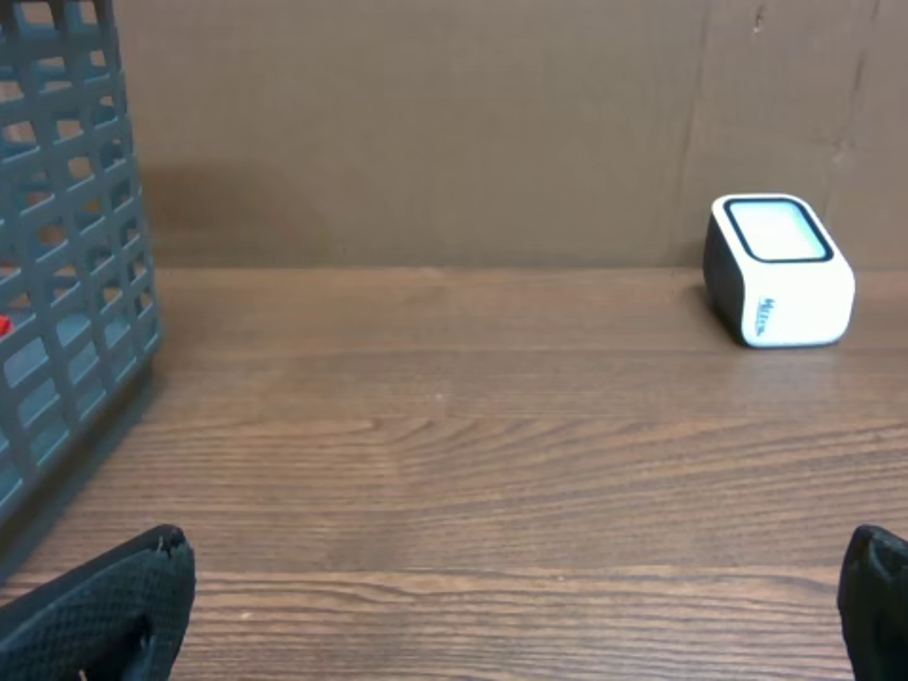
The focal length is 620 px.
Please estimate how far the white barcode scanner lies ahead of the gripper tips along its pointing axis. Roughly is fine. About 0.36 metres.
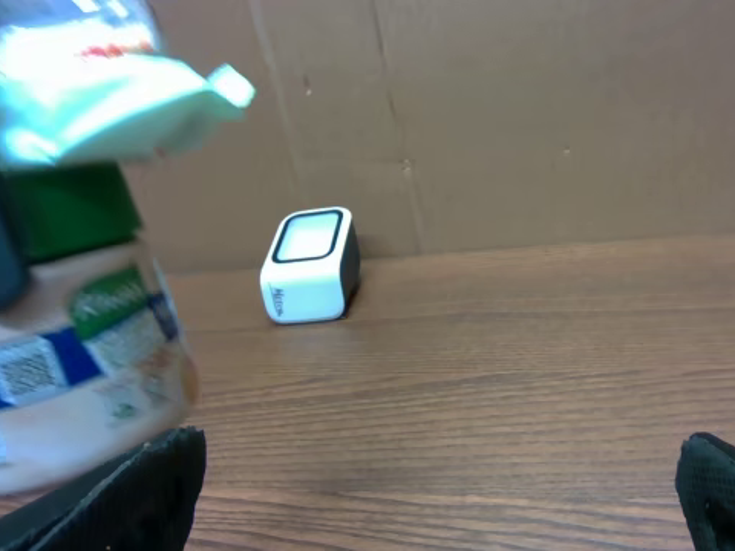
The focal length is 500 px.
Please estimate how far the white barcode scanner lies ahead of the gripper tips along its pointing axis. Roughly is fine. About 0.39 metres.
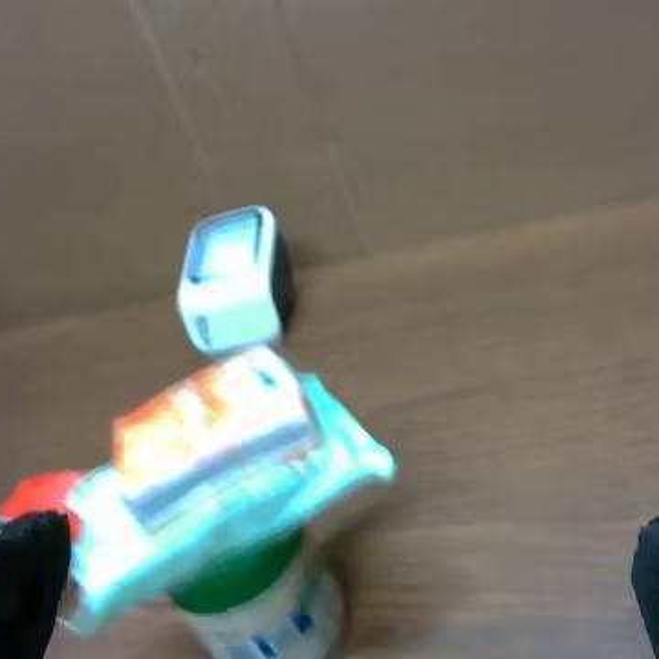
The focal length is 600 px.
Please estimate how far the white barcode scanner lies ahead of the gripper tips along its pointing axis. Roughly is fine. About 0.41 metres.
